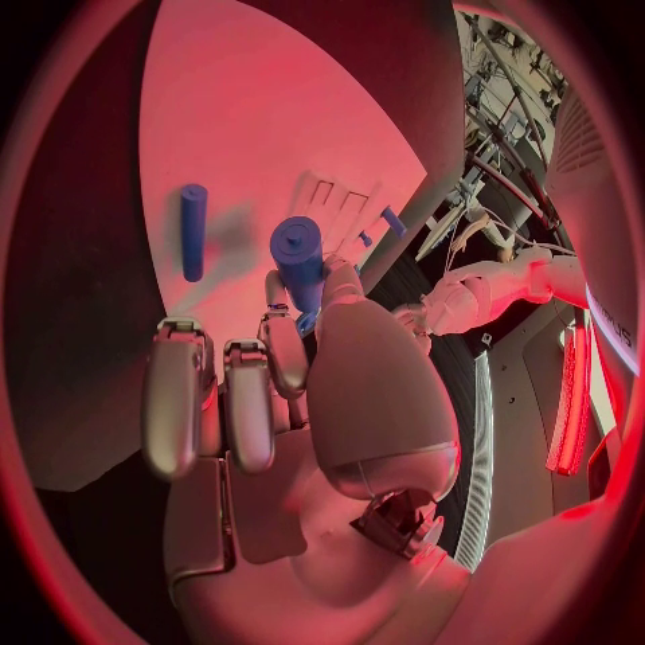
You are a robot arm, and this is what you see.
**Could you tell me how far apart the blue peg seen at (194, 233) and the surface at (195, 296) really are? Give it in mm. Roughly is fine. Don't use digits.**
sixty-seven millimetres

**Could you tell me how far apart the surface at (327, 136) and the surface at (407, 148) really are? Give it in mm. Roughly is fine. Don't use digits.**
one hundred forty-five millimetres

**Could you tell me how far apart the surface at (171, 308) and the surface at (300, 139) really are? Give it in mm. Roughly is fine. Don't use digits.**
one hundred forty-two millimetres

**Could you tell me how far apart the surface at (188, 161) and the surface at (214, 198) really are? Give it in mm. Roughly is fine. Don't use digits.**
twenty-six millimetres

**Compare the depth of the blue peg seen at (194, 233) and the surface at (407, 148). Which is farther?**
the surface at (407, 148)

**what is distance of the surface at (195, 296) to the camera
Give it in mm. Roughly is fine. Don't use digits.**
one hundred thirty-three millimetres

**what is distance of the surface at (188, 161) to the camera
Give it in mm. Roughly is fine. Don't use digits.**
sixty-four millimetres

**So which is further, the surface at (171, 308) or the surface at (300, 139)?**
the surface at (171, 308)

